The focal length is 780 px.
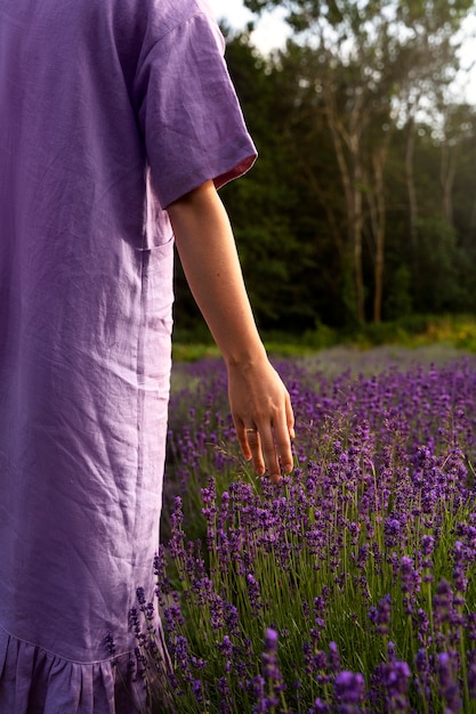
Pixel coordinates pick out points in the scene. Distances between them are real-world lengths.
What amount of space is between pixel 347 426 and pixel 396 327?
17095mm

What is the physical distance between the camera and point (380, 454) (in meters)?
2.82

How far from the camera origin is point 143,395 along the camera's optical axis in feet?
5.52

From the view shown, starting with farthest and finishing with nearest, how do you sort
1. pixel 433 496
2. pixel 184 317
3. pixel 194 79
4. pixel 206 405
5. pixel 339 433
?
pixel 184 317 > pixel 206 405 > pixel 339 433 > pixel 433 496 > pixel 194 79

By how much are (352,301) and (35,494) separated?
20671mm

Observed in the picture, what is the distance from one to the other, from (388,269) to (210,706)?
25407mm

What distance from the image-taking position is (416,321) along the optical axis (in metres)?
20.3

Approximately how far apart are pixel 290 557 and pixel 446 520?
424 mm

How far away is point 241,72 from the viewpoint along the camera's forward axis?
78.0 feet

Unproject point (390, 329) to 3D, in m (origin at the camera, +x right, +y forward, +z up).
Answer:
(3.82, 19.39, 0.70)

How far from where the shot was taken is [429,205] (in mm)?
27922

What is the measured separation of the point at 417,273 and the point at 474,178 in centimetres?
712

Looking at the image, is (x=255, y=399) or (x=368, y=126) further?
(x=368, y=126)

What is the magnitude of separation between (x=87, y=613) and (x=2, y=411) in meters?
0.48

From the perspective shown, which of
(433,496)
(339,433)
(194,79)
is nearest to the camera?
(194,79)

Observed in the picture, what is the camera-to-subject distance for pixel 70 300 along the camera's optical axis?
1577 mm

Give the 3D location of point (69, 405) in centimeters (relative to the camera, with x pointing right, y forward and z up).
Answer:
(-35, 159, -10)

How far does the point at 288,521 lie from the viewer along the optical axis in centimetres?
211

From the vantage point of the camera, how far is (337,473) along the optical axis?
81.5 inches

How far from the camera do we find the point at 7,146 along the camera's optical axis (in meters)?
1.67

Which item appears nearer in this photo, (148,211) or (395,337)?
(148,211)

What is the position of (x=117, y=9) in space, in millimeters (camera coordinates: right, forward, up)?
(-235, 1512, 676)

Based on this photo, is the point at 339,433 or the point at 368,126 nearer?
the point at 339,433
